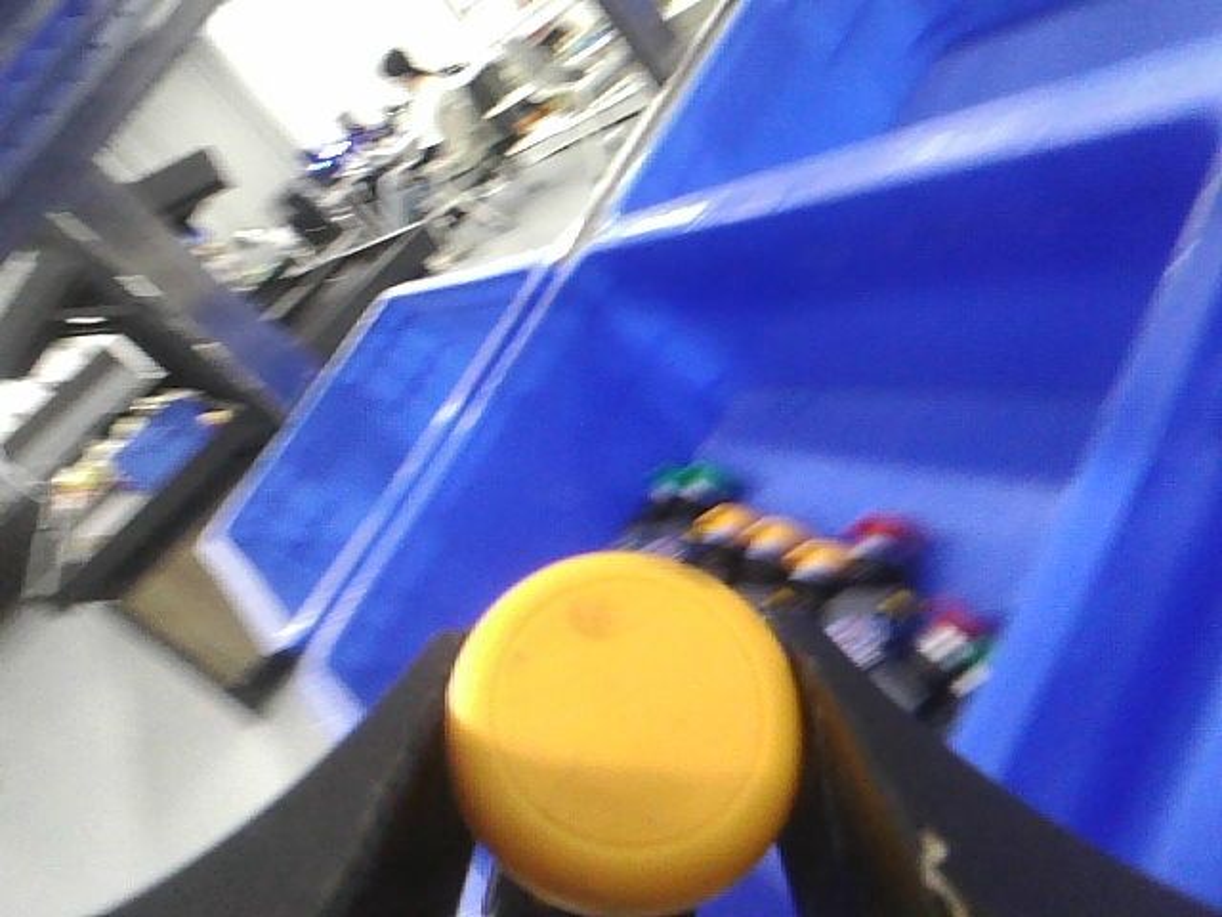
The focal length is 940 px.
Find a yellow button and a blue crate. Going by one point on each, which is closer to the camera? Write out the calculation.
Yellow button: at (625, 725), depth ≈ 9.8 cm
Blue crate: at (951, 319), depth ≈ 45.3 cm
Compare the depths: 9.8 < 45.3
Answer: yellow button
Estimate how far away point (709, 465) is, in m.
0.66
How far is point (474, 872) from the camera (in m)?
0.10
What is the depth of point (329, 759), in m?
0.08
